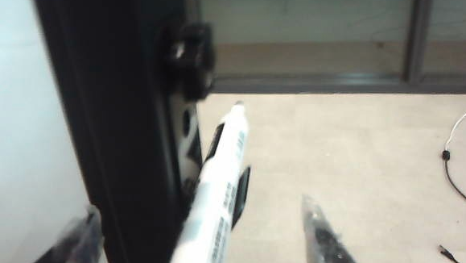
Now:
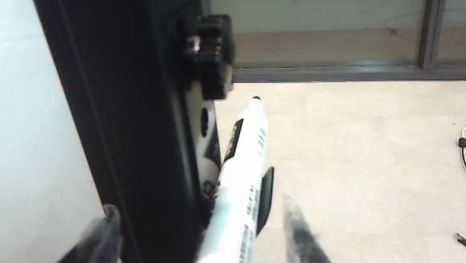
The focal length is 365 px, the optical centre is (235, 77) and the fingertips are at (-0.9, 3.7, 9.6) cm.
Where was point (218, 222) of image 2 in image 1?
[196, 215]
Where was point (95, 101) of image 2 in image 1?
[88, 101]
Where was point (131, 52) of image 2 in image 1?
[121, 57]
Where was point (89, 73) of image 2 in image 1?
[84, 76]
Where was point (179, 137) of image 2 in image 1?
[162, 136]
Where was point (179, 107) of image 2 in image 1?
[162, 108]
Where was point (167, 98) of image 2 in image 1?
[152, 99]
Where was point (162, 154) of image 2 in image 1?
[147, 150]
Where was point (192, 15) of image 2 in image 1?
[177, 24]
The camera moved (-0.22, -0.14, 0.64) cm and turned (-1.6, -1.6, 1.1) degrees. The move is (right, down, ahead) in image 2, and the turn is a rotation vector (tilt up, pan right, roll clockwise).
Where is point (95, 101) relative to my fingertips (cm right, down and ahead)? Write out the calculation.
Match in image 1: (88, 101)
Lens distortion: small
With the camera's turn undone = (88, 101) rotated by (1.6, 1.6, -1.1) degrees = (100, 93)
Shift in y = 93 - 101 = -8 px, too small to triangulate
Estimated depth: about 8.8 cm
Right of the camera = (x - centre x) * depth / focal length = (95 - 235) * 8.8 / 365 = -3.4 cm
Down from the camera = (y - centre y) * depth / focal length = (101 - 77) * 8.8 / 365 = 0.6 cm
Offset = (right, down, depth) - fingertips = (-3.4, 0.6, 8.8) - (-0.9, 3.7, 9.6) = (-2.5, -3.1, -0.8) cm
Would the fingertips close on that exact spot? no
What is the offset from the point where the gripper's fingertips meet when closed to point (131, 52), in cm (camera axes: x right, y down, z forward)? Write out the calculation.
Match in image 1: (121, 57)
Lens distortion: small
With the camera's turn undone = (121, 57) rotated by (1.6, 1.6, -1.1) degrees = (131, 49)
Shift in y = 49 - 52 = -3 px, too small to triangulate
Estimated depth: about 8.0 cm
Right of the camera = (x - centre x) * depth / focal length = (131 - 235) * 8.0 / 365 = -2.3 cm
Down from the camera = (y - centre y) * depth / focal length = (52 - 77) * 8.0 / 365 = -0.5 cm
Offset = (right, down, depth) - fingertips = (-2.3, -0.5, 8.0) - (-0.9, 3.7, 9.6) = (-1.4, -4.2, -1.6) cm
Would the fingertips close on that exact spot? no
